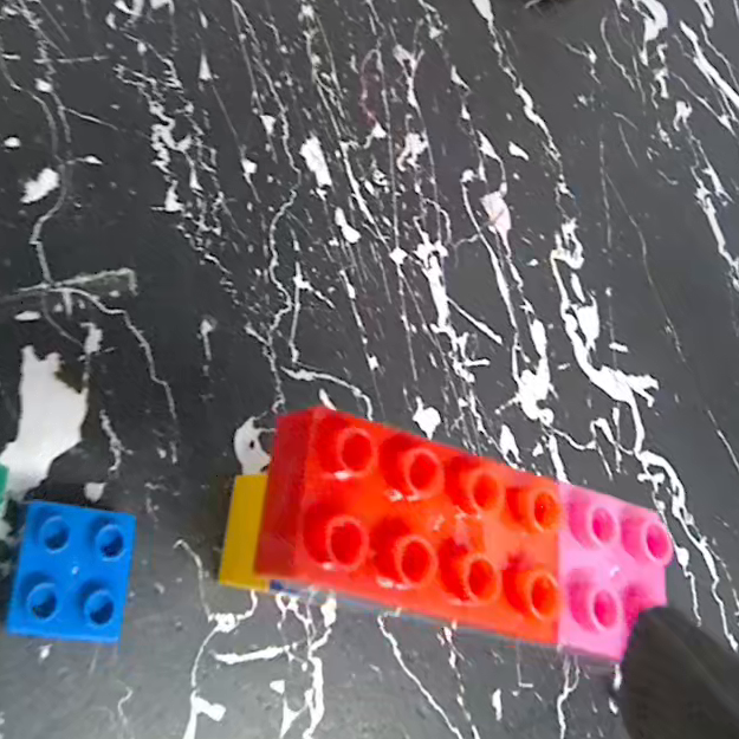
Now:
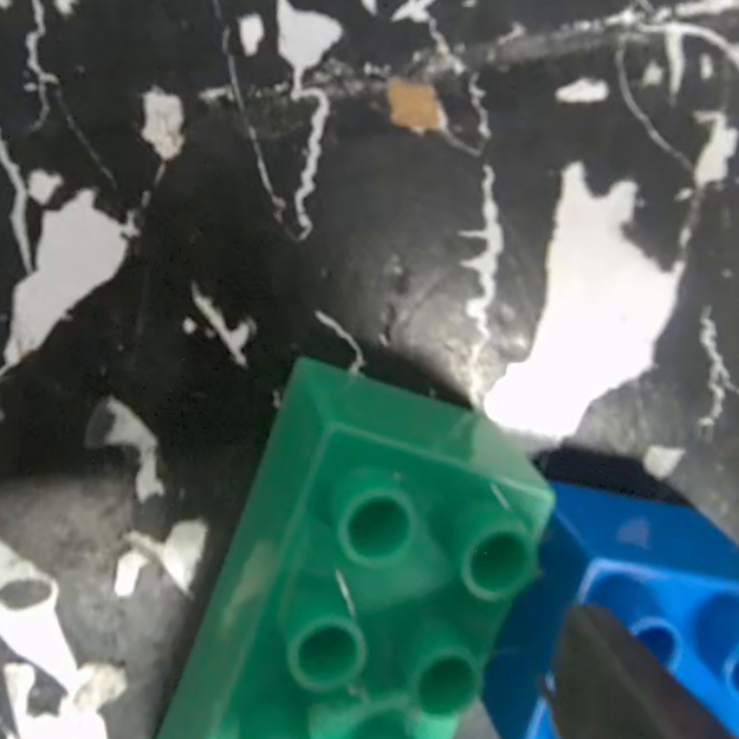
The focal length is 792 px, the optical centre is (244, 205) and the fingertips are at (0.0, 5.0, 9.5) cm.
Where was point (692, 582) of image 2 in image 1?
[84, 511]
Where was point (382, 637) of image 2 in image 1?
out of view
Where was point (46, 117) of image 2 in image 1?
out of view
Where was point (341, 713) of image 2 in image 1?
out of view
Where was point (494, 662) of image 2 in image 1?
out of view
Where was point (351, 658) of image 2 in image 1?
out of view
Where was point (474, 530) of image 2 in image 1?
out of view
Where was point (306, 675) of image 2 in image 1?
out of view
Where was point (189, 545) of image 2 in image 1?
out of view
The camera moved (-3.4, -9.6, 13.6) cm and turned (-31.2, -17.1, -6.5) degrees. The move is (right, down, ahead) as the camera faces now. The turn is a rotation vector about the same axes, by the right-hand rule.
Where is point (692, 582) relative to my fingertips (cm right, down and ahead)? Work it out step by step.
In image 1: (84, 511)
Lens distortion: small
Without the rotation = (84, 511) rotated by (31.2, 17.1, 6.5) degrees = (323, 55)
Parallax in y = 55 - 582 = -527 px
Pixels from centre = 55 - 205 = -150 px
Depth = (focal length × move down - pixels from centre × move ahead) / parallax = (792 × (-9.6) - (-150) × 13.6) / (-527) = (-7603.2 - (-2040)) / (-527) = -5563.2 / (-527) = 10.6 cm
Right of the camera ≈ 6.0 cm
Down from the camera ≈ 4.7 cm
Offset = (right, down, depth) - fingertips = (6.0, 4.7, 10.6) - (0.0, 5.0, 9.5) = (6.0, -0.3, 1.1) cm
Between the fingers? no
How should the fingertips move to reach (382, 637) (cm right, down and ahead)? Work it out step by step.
In image 1: out of view, so can't triangulate
Depth by eye ≈ 9.6 cm
Right of the camera ≈ 1.7 cm
Down from the camera ≈ 4.9 cm
Offset = (right, down, depth) - fingertips = (1.7, 4.9, 9.6) - (0.0, 5.0, 9.5) = (1.7, -0.1, 0.1) cm
Between the fingers? yes
